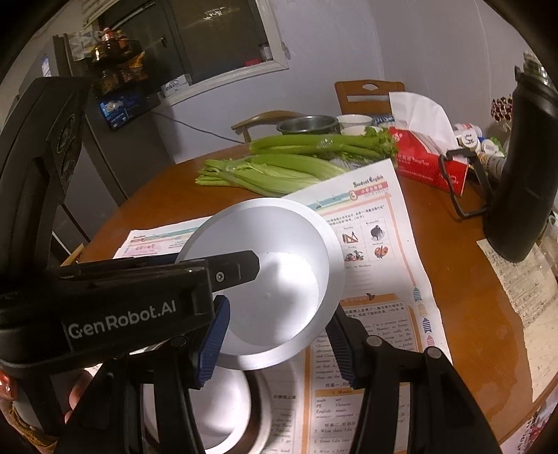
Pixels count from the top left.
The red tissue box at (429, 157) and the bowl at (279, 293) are 0.344 m apart.
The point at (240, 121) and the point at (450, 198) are 1.277 m apart.
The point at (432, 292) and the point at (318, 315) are 0.185 m apart.
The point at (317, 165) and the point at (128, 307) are 0.303 m apart.
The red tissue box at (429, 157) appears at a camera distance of 0.278 m.
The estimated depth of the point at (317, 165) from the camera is 0.298 m.
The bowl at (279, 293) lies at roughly 0.149 m from the camera.
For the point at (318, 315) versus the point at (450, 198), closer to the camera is the point at (318, 315).
